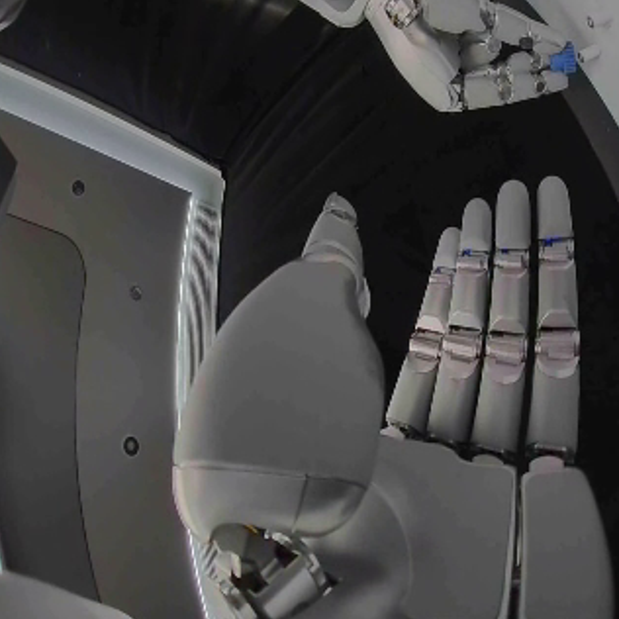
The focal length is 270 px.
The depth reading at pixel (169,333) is 135.1 centimetres.
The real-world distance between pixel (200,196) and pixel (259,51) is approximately 77.9 centimetres.
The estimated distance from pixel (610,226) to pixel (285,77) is 139.3 centimetres.
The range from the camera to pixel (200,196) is 155.7 centimetres.
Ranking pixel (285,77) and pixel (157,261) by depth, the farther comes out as pixel (157,261).
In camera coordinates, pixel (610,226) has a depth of 25.9 centimetres.
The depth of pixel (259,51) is 103.8 centimetres.
